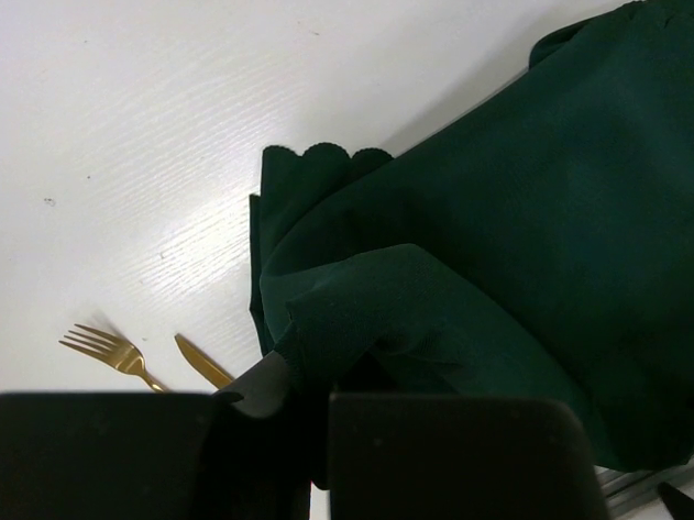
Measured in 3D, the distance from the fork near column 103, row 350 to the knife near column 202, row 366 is 7.3 cm.
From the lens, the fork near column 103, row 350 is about 31.7 cm away.
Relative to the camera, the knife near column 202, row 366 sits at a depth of 32.4 cm.
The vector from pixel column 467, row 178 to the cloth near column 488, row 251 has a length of 5.3 cm.
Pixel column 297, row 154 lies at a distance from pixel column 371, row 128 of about 5.3 cm.
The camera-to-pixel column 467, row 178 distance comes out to 29.2 cm.
